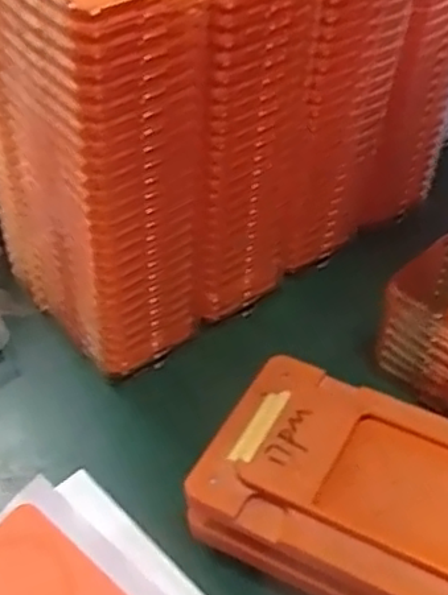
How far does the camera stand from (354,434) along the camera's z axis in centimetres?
44.2

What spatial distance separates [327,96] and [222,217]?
10.3cm

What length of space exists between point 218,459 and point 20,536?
11.4cm

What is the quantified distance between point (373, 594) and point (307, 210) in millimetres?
274

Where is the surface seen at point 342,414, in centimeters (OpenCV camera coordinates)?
(6.7, 6.7, 45.2)

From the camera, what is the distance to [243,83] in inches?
18.09

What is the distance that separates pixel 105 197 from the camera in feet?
1.474

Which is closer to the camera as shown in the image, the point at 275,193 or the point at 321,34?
the point at 321,34

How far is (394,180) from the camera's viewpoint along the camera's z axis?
0.640 metres

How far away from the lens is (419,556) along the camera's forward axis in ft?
1.324

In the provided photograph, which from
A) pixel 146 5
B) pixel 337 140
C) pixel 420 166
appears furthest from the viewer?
pixel 420 166

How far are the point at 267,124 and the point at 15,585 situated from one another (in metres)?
0.303

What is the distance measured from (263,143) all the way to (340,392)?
164 millimetres

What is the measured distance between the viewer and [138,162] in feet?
1.456

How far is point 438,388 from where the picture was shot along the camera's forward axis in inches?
19.02

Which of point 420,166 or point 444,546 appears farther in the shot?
point 420,166

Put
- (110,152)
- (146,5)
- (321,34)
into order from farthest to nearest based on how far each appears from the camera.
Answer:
(321,34) > (110,152) > (146,5)

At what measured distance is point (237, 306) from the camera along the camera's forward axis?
0.600m

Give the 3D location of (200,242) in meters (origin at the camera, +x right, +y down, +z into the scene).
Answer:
(-0.016, -0.037, 0.531)

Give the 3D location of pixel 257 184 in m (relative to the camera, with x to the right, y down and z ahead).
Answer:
(0.022, -0.076, 0.531)

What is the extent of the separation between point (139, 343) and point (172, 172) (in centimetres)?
13.6

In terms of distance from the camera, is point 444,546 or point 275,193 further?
point 275,193

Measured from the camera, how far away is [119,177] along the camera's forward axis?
443 mm
